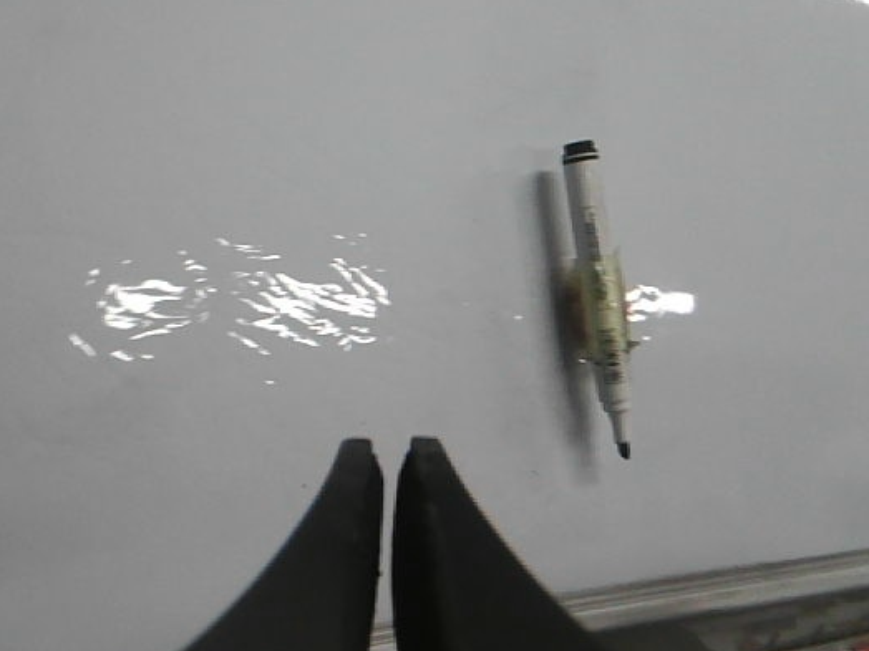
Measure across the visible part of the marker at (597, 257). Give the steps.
True span ≈ 13.5 cm
Edges: (583, 141), (621, 455)
Span in the image = sqrt((621 - 583)^2 + (455 - 141)^2) = 316 px
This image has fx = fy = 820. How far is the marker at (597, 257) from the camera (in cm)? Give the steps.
Distance = focal length * true span / span in the image = 820 * 13.5 / 316 = 35.0 cm
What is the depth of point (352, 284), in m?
0.32
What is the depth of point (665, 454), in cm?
36.7
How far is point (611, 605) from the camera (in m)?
0.35
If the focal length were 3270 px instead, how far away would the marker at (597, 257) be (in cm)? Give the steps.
Distance = focal length * true span / span in the image = 3270 * 13.5 / 316 = 139.7 cm
